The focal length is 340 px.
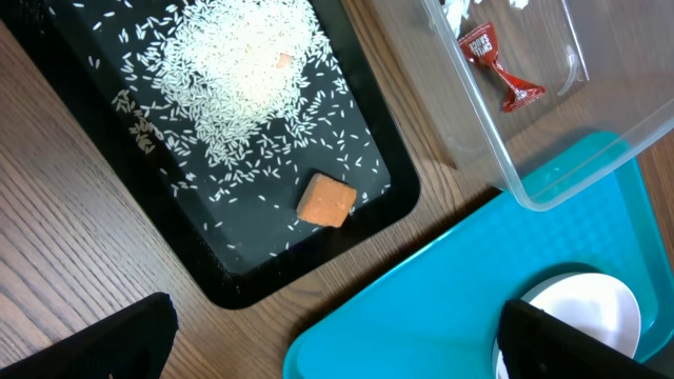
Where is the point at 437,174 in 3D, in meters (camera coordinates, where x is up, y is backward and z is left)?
(0.015, -0.318, -0.092)

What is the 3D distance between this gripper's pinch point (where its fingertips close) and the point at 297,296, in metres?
0.231

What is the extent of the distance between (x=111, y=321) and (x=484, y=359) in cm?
40.0

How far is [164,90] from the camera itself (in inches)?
9.90

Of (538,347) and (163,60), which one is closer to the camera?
(538,347)

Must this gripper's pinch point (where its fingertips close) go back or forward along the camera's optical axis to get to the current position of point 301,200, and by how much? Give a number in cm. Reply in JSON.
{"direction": "forward", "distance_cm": 18.2}

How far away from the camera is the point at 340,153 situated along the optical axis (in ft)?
0.954

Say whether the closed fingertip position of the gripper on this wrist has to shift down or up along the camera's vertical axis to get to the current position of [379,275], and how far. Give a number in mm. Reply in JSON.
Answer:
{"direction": "down", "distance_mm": 47}

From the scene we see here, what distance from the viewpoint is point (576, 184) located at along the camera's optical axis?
0.234 metres

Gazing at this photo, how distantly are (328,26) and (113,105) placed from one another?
0.555 feet

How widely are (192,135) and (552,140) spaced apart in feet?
1.093

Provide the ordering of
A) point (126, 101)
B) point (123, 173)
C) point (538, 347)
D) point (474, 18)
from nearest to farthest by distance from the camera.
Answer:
1. point (538, 347)
2. point (123, 173)
3. point (126, 101)
4. point (474, 18)

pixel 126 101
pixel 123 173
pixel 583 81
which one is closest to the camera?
pixel 123 173

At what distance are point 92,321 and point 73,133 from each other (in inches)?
6.05

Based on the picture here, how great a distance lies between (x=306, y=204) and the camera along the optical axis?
0.883 feet

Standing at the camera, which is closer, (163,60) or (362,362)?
(163,60)

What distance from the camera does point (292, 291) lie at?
0.313m

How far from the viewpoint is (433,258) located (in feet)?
1.093

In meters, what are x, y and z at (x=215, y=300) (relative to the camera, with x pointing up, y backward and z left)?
(-0.083, -0.256, 0.092)

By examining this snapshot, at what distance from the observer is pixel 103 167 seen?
0.257m

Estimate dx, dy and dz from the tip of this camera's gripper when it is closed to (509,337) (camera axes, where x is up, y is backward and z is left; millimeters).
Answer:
(-5, 5, -46)

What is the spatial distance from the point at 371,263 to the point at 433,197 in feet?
0.281

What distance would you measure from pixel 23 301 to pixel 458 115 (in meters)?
0.361

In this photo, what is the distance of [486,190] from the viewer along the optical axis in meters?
0.333

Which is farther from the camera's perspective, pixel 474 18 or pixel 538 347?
pixel 474 18

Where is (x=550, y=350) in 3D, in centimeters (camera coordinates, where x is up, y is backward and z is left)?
(-3.5, -7.4, -4.6)

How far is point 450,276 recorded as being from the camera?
0.342m
